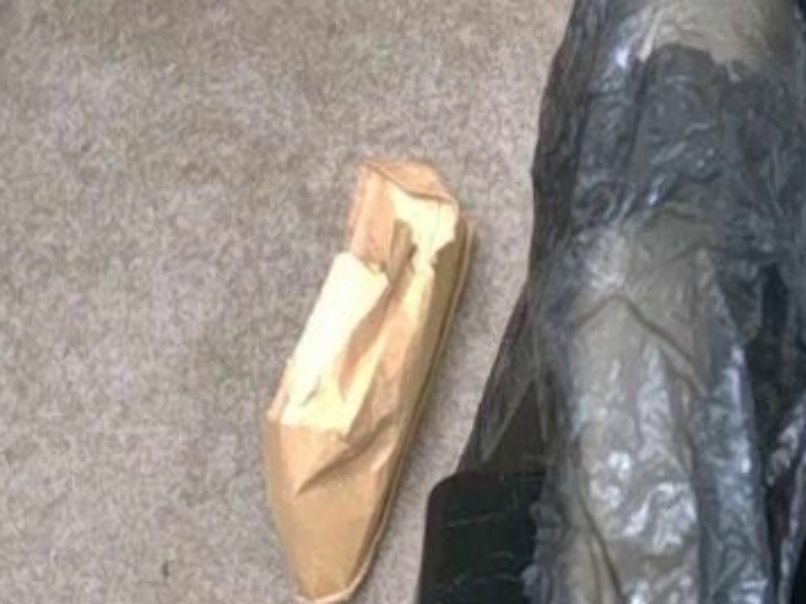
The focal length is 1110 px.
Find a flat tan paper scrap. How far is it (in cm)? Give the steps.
Pixel: (368, 378)
Edge pixels: (286, 360), (424, 407)
Span in the image = √((424 - 286)² + (407 - 360)²) = 146 px
True span ≈ 7.2 cm
Distance from the camera = focal length · true span / span in the image = 1110 · 7.2 / 146 = 54.7 cm
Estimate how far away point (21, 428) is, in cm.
62.5
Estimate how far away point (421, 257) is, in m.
0.582
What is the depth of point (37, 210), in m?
0.710
